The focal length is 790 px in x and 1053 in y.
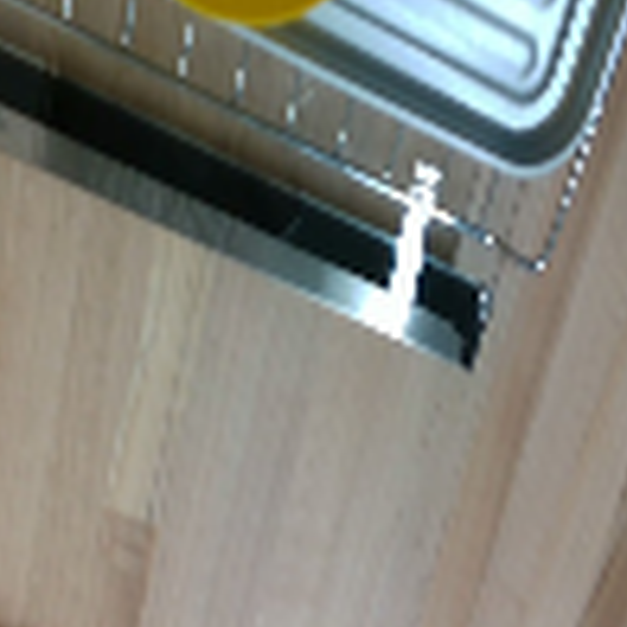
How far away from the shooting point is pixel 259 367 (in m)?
0.45

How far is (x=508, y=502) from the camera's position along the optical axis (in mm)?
482

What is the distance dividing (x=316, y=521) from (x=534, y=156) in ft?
0.67

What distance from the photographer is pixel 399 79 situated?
0.41m

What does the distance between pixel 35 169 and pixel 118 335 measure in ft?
0.26

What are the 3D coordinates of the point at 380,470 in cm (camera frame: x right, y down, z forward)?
(4.0, 7.1, 47.4)

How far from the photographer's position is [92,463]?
1.511ft

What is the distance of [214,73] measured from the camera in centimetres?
40.8

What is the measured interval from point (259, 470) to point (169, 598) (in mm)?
85

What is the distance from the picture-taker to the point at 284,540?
0.48 m

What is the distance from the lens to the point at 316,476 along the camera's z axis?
472 mm

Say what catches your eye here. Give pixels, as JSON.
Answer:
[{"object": "baking sheet", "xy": [463, 41]}]

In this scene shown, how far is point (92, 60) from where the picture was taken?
40.2 centimetres

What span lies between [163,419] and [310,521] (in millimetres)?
101

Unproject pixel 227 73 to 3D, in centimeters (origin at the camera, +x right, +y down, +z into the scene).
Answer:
(-4.4, -9.3, 40.8)
